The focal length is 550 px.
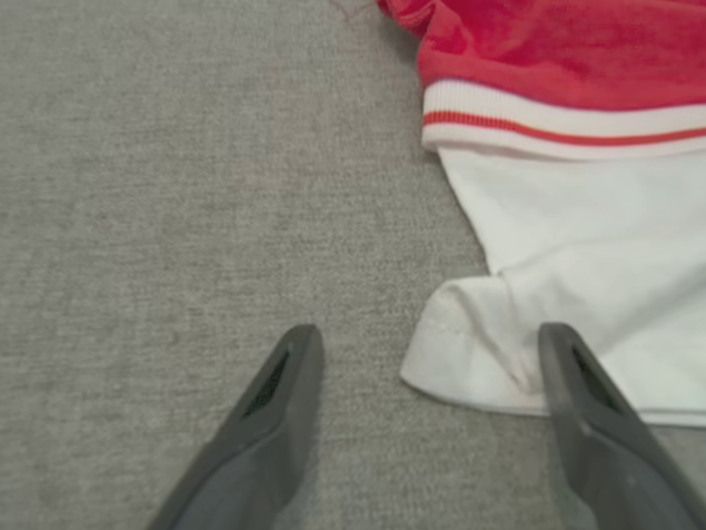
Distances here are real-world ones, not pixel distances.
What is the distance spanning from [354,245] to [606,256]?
5.3 centimetres

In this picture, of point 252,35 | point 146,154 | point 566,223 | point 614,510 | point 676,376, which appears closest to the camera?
point 614,510

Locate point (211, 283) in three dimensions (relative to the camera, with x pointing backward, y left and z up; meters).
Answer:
(-0.118, 0.028, -0.004)

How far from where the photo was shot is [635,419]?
0.240 feet

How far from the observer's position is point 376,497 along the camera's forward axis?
0.091 metres

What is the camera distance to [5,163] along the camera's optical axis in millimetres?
144

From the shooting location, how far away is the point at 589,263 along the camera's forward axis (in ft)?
0.336

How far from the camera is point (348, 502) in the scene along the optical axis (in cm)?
9.1

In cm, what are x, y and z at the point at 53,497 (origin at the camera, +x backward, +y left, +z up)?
(-9.6, 4.9, -3.9)

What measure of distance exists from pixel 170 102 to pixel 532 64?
95 millimetres

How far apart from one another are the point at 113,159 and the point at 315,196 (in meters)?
0.050

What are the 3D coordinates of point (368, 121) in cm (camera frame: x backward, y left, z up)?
(-14.5, -0.4, 3.7)

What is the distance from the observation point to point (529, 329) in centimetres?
10.0

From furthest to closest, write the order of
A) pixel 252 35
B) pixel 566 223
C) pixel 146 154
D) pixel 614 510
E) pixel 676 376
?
pixel 252 35, pixel 146 154, pixel 566 223, pixel 676 376, pixel 614 510

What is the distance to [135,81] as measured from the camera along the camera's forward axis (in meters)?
0.162

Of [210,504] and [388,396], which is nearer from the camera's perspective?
[210,504]

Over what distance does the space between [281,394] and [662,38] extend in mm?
126

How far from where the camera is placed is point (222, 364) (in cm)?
10.7

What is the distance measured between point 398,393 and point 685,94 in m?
0.103

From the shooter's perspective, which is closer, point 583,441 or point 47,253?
point 583,441

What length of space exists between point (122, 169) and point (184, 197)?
18mm

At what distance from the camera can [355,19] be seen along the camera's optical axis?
17.8 cm

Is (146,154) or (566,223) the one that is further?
(146,154)
